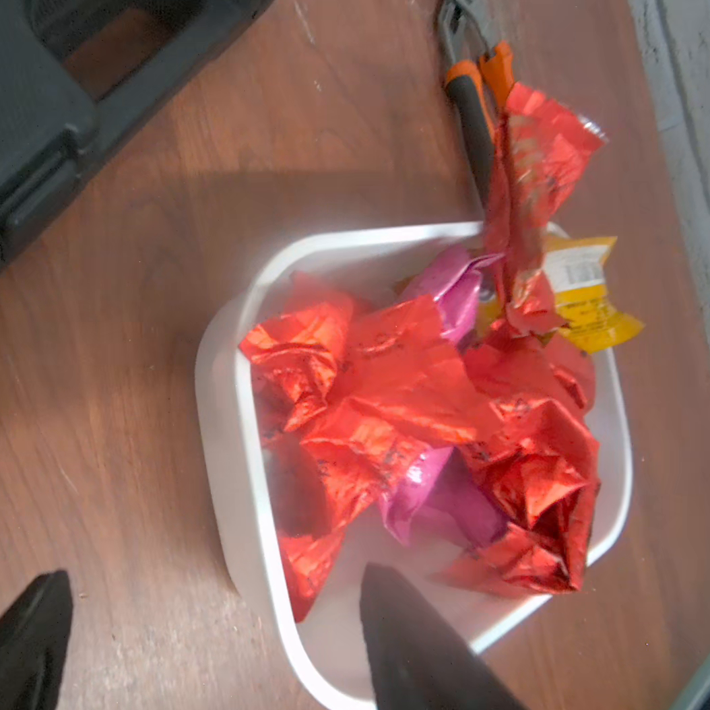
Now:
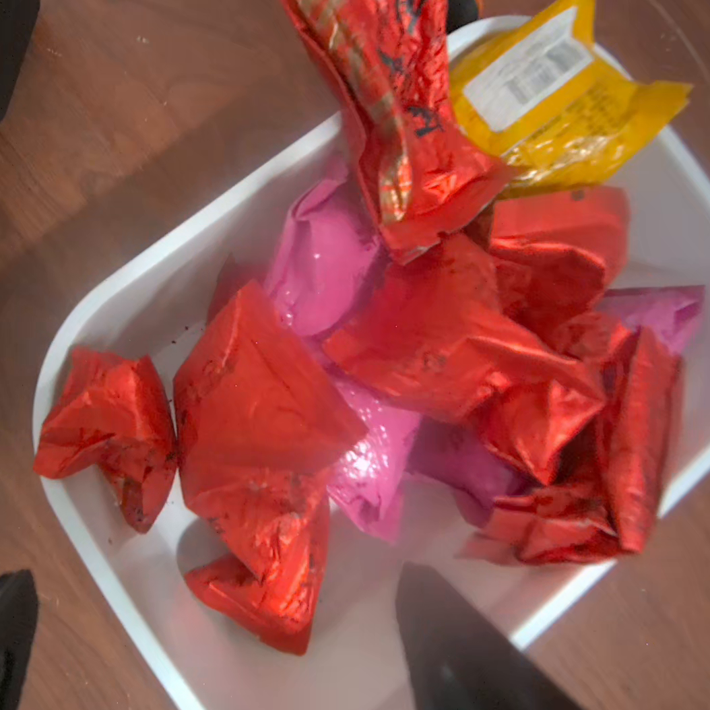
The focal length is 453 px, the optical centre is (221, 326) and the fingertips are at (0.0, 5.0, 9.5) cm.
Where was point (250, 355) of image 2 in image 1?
[417, 343]
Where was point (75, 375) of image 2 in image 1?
[301, 290]
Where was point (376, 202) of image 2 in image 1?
[508, 290]
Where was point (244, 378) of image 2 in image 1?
[409, 358]
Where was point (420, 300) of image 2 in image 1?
[513, 366]
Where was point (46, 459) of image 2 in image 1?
[252, 342]
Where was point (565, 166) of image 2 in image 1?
[578, 333]
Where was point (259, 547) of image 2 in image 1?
[342, 502]
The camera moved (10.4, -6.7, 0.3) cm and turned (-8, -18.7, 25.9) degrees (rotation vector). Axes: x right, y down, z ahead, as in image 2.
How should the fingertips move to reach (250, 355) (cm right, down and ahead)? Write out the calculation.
Match in image 1: (417, 343)
Lens distortion: small
With the camera's turn undone = (417, 343) rotated by (8, 18.7, -25.9) degrees = (599, 129)
Shift in x = 599 − 250 = 349 px
Pixels from centre = 599 − 221 = 378 px
Depth = (focal length × move right − pixels from centre × move ahead) ÷ shift = (453 × 10.4 − 378 × 0.3) ÷ 349 = (4711.2 − 113.4) ÷ 349 = 4597.8 ÷ 349 = 13.2 cm
Right of the camera = (x − centre x) × depth ÷ focal length = (250 − 221) × 13.2 ÷ 453 = 0.8 cm
Down from the camera = (y − centre y) × depth ÷ focal length = (355 − 326) × 13.2 ÷ 453 = 0.8 cm
Offset = (right, down, depth) − fingertips = (0.8, 0.8, 13.2) − (0.0, 5.0, 9.5) = (0.8, -4.2, 3.7) cm
Between the fingers? no
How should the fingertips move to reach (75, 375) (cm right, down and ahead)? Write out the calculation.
Match in image 1: (301, 290)
Lens distortion: small
With the camera's turn undone = (301, 290) rotated by (8, 18.7, -25.9) degrees = (424, 147)
Shift in x = 424 − 75 = 349 px
Pixels from centre = 424 − 221 = 203 px
Depth = (focal length × move right − pixels from centre × move ahead) ÷ shift = (453 × 10.4 − 203 × 0.3) ÷ 349 = (4711.2 − 60.9) ÷ 349 = 4650.3 ÷ 349 = 13.3 cm
Right of the camera = (x − centre x) × depth ÷ focal length = (75 − 221) × 13.3 ÷ 453 = -4.3 cm
Down from the camera = (y − centre y) × depth ÷ focal length = (375 − 326) × 13.3 ÷ 453 = 1.4 cm
Offset = (right, down, depth) − fingertips = (-4.3, 1.4, 13.3) − (0.0, 5.0, 9.5) = (-4.3, -3.6, 3.8) cm
Between the fingers? no
